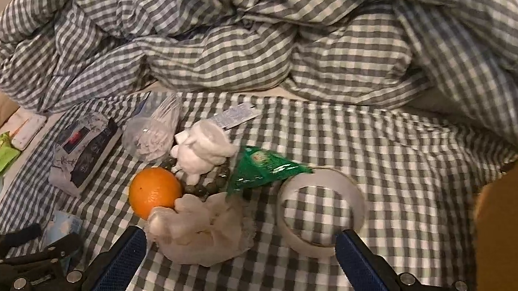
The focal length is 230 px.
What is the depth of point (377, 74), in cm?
24.6
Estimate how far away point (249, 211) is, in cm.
22.1
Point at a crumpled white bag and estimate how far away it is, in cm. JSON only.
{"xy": [201, 233], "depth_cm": 17.6}
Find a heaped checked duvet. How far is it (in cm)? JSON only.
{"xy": [279, 27], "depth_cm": 26.9}
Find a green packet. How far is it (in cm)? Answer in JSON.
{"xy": [264, 168], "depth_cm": 20.7}
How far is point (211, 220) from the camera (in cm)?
18.7
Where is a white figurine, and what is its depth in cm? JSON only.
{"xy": [203, 148], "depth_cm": 22.3}
